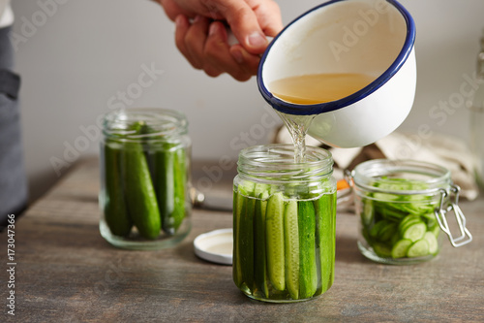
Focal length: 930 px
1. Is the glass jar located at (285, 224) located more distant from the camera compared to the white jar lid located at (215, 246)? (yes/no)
No
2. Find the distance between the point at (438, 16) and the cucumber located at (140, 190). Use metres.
0.51 metres
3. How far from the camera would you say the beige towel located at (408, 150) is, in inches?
42 inches
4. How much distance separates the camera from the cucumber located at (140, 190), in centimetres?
88 centimetres
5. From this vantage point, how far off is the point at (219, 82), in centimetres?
126 centimetres
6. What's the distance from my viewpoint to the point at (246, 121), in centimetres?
127 centimetres
